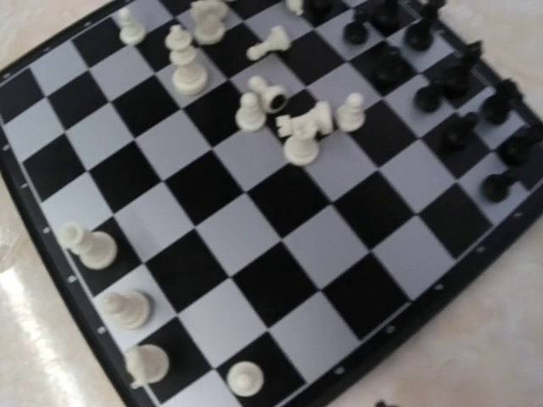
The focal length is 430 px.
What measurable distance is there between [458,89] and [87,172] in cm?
21.8

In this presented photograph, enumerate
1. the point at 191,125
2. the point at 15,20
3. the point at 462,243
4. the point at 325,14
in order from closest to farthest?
the point at 462,243 → the point at 191,125 → the point at 325,14 → the point at 15,20

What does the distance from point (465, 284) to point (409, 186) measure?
0.059 metres

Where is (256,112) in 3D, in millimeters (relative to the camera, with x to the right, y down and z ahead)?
(-6, -48, 226)

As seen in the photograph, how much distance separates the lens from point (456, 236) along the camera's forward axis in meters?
0.216

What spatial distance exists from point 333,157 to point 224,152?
5.9 cm

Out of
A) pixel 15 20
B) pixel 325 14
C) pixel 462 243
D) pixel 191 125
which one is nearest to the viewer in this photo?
pixel 462 243

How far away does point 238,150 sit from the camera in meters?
0.232

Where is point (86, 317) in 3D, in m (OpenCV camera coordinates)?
(-0.091, 0.057, 0.204)

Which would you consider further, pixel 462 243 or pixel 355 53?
pixel 355 53

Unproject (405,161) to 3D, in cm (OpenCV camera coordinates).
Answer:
(7.5, -2.3, 22.9)

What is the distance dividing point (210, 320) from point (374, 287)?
0.268 ft

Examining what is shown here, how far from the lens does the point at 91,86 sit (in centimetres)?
24.8

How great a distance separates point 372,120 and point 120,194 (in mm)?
144

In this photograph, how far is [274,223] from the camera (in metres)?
0.219

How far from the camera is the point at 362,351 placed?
0.199 m

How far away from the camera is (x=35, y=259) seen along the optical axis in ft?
0.758

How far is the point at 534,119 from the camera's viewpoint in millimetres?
238

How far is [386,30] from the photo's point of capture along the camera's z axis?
0.257 m

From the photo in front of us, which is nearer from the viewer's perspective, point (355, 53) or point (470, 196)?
point (470, 196)

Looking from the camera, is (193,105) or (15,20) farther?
(15,20)

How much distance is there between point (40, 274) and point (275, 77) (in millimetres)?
177

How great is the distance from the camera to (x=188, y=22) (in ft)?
0.858
